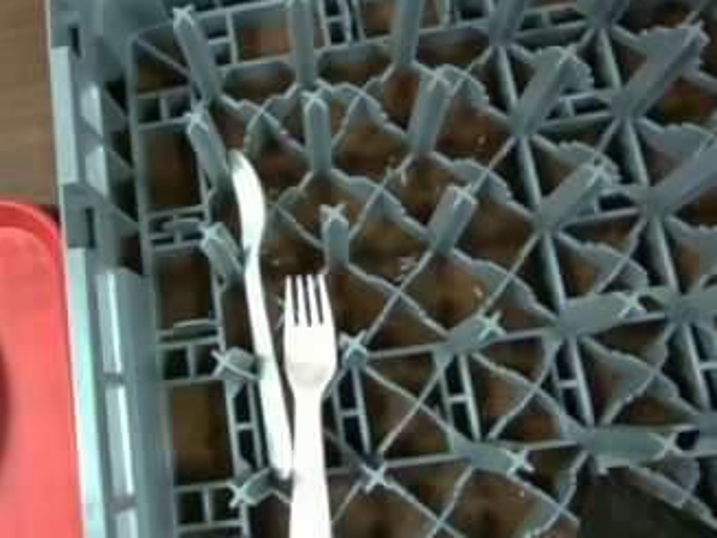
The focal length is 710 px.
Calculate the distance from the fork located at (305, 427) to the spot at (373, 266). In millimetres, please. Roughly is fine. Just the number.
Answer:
94
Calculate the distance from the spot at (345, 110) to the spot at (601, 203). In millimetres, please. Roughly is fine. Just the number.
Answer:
139
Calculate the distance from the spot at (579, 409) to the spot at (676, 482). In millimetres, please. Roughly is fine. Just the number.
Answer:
52
